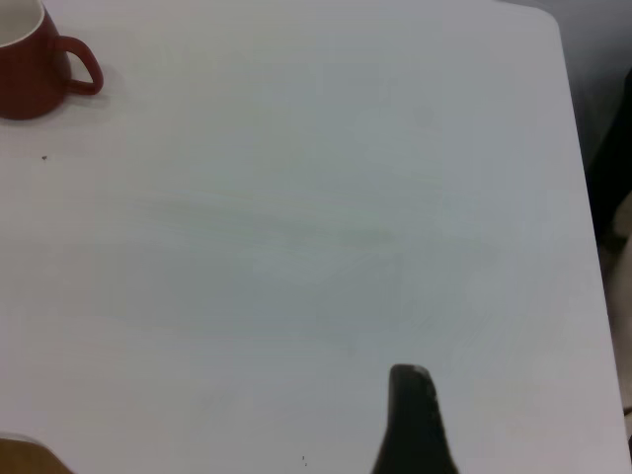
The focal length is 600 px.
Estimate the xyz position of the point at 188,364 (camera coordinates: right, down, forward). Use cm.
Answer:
(-8.8, 8.9, 43.5)

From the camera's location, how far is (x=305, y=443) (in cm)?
41.4

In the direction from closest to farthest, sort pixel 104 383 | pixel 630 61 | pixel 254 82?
pixel 104 383
pixel 254 82
pixel 630 61

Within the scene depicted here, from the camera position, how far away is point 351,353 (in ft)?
1.479

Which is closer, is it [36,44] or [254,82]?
[36,44]

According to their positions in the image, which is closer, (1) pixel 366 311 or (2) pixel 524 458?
(2) pixel 524 458

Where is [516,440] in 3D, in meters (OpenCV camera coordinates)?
(0.146, 0.141, 0.429)

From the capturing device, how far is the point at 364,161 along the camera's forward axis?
0.545 m

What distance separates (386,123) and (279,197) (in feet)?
0.441

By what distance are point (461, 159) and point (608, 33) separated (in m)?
0.322

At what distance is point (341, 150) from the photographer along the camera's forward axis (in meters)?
0.548

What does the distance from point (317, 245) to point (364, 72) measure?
208 millimetres

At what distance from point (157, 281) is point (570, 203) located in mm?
364

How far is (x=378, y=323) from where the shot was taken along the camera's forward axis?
465 mm

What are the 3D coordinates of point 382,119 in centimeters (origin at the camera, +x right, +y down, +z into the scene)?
(6.8, -11.6, 57.2)

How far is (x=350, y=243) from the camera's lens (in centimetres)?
49.9

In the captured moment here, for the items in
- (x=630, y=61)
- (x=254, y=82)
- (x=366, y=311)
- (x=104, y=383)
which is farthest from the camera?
(x=630, y=61)

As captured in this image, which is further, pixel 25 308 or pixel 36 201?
pixel 36 201

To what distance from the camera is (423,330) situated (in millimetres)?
466

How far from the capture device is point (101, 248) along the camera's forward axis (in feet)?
1.561

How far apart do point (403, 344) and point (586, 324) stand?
0.493ft

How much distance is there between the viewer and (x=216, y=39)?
605 millimetres

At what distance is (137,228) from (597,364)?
376 millimetres
